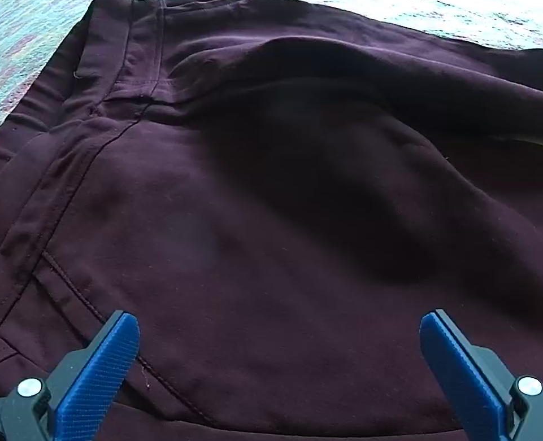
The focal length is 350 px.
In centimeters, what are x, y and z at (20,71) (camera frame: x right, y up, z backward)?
(-30.1, 17.6, -30.1)

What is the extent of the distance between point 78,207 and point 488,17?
1.548ft

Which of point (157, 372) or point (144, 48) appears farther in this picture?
point (144, 48)

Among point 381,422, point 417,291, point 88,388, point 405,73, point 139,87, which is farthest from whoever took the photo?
point 139,87

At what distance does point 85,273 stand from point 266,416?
0.10 m

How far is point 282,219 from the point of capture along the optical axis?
16.0 centimetres

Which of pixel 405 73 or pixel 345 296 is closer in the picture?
pixel 345 296

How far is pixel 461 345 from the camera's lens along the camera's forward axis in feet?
0.27

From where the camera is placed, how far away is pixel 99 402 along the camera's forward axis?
0.08 metres

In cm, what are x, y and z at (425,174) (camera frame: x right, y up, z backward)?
(7.5, 2.2, -15.5)

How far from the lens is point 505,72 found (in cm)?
23.1

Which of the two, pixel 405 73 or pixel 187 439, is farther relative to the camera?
pixel 405 73

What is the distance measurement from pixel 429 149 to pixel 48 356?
0.694 ft

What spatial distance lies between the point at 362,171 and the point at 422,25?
23.9 cm

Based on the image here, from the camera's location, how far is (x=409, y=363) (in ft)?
0.40

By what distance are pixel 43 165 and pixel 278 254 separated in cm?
15.6

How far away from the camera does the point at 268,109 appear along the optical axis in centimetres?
18.5

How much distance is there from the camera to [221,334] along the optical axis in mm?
132

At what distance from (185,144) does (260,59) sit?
0.07m

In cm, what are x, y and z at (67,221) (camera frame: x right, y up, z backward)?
(-10.9, -0.1, -16.2)

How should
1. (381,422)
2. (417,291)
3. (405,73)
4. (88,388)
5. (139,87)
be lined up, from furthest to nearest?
(139,87)
(405,73)
(417,291)
(381,422)
(88,388)

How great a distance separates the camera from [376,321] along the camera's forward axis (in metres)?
0.13

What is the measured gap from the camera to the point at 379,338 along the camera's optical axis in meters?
0.13
